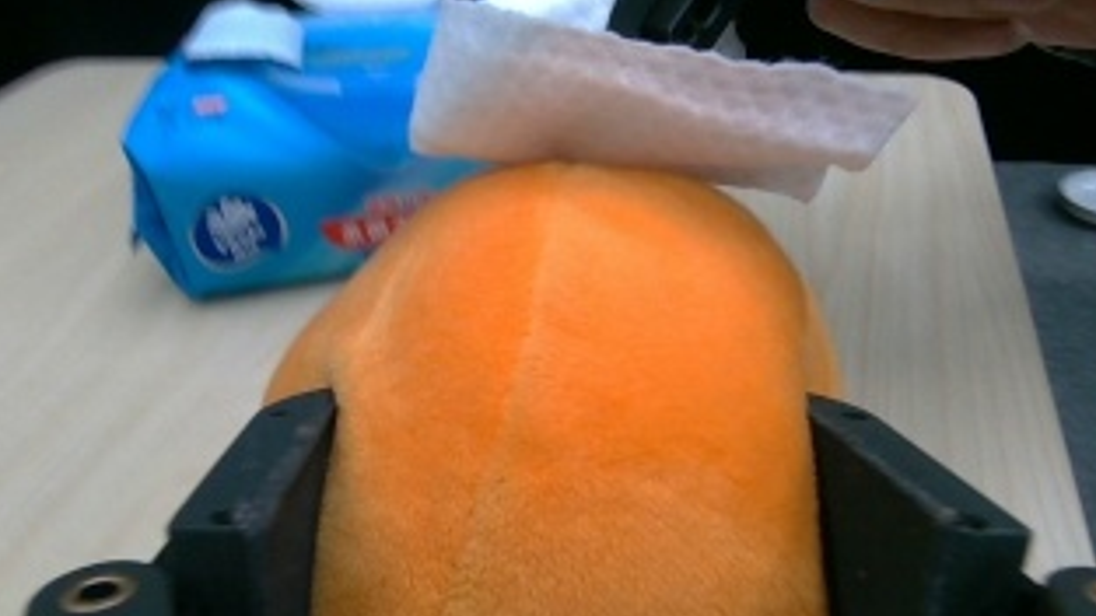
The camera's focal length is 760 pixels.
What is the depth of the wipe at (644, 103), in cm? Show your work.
Actual size: about 6.4 cm
Edge pixels: (424, 74), (886, 136)
Size in pixels = sqrt((886 - 424)^2 + (136 - 74)^2) = 466 px
Depth = focal length * actual size / size in pixels = 760 * 6.4 / 466 = 10.4 cm
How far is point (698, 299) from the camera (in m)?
0.087
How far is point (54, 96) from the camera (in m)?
0.506
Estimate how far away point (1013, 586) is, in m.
0.064
